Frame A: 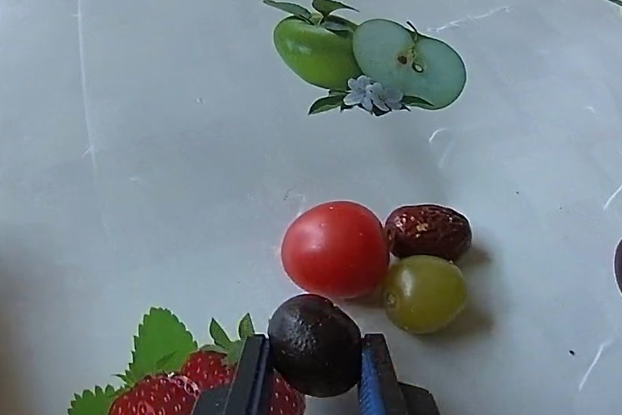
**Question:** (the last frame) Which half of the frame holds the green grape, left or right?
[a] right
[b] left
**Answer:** [a] right

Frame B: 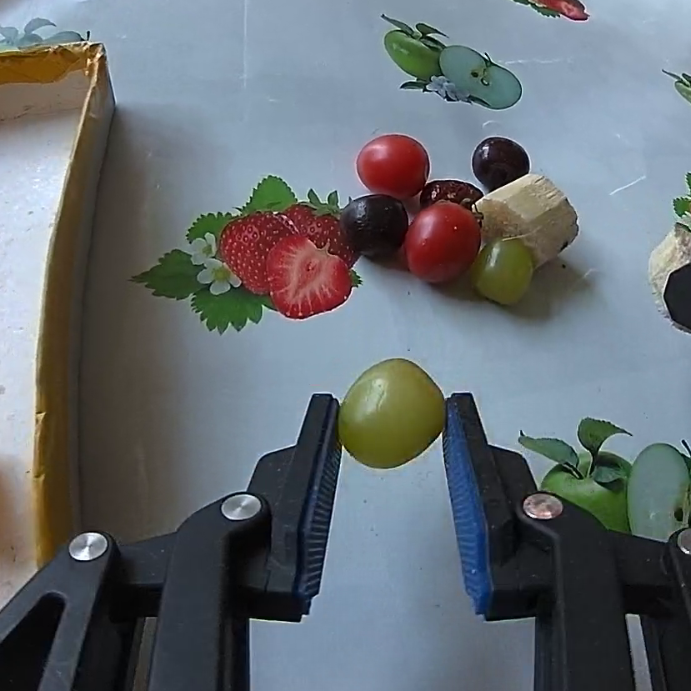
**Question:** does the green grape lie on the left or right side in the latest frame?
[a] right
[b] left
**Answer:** [a] right

